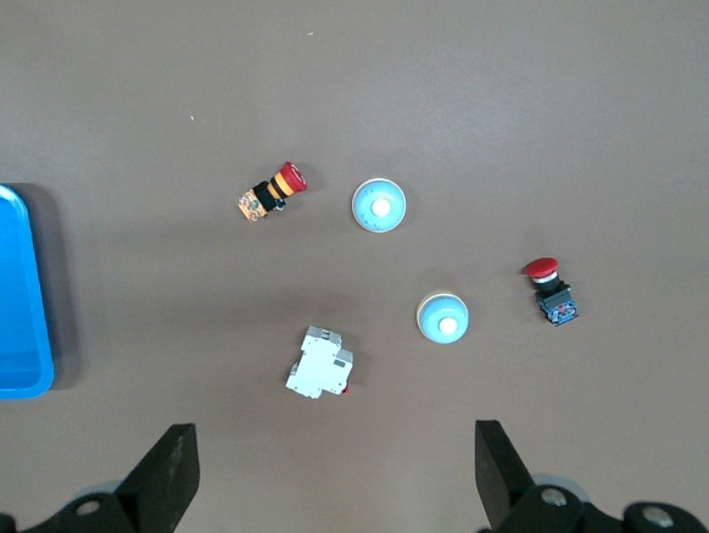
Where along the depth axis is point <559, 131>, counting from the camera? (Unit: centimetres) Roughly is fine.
approximately 54 cm
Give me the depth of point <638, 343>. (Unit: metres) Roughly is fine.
approximately 0.59 m
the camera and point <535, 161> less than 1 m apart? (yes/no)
yes
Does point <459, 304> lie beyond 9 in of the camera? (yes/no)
yes
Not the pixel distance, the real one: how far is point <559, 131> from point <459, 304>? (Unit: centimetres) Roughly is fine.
approximately 23 cm
